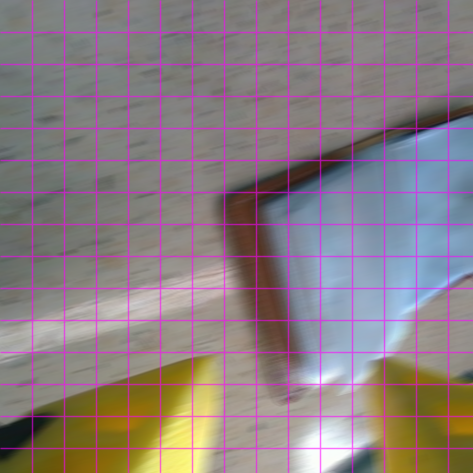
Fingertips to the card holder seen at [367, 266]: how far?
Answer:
86 mm
